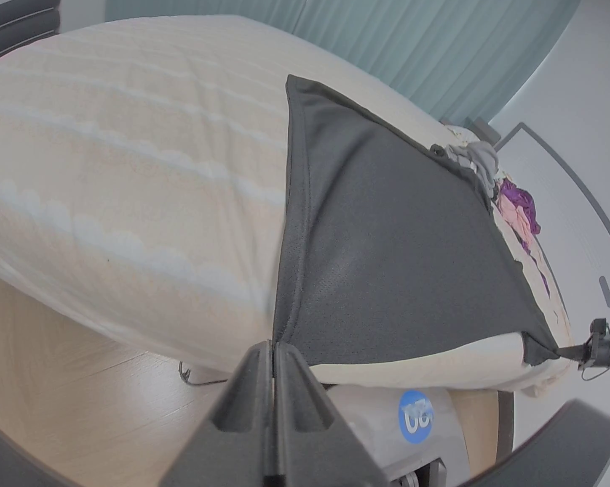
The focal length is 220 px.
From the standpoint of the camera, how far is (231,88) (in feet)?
0.755

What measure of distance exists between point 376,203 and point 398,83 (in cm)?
173.0

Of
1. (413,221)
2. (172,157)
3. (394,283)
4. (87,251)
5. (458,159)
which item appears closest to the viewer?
(87,251)

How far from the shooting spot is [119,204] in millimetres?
104

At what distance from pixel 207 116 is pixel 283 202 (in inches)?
4.78

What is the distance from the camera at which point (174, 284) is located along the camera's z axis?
110 mm

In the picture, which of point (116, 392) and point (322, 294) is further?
point (116, 392)

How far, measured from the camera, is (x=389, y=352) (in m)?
0.149

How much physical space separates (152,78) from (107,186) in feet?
0.587

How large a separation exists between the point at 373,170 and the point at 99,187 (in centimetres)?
24.2

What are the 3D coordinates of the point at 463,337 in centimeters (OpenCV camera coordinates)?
(15.9, 9.3, 18.5)

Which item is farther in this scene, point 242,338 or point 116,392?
point 116,392

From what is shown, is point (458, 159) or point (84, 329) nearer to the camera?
point (84, 329)

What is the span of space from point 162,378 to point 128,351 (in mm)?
95

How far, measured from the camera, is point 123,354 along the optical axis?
33.8cm

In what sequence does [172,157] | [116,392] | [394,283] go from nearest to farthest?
[172,157] → [394,283] → [116,392]

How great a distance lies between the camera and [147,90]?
160mm

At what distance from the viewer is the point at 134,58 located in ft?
0.601

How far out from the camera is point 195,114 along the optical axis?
0.568ft

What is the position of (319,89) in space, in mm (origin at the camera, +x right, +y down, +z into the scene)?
(30, -249, 309)

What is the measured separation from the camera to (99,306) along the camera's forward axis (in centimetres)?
12.0

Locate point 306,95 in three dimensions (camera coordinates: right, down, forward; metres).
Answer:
(0.008, -0.214, 0.279)

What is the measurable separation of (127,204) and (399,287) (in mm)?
203
